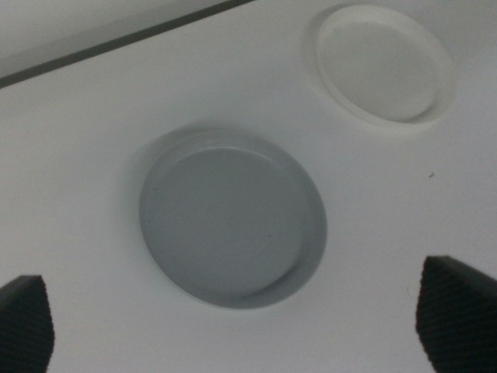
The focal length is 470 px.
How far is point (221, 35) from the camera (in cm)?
58.0
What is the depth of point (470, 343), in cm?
9.7
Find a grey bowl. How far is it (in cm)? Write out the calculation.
Location: (232, 225)
Edges: (141, 192), (325, 246)
Span in the image = √((325 - 141)² + (246 - 192)²) = 192 px
Real span ≈ 18.8 cm
Depth = focal length · real span / span in the image = 470 · 18.8 / 192 = 46.0 cm
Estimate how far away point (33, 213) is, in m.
0.429
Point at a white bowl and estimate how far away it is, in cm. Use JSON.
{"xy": [382, 63], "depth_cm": 60.6}
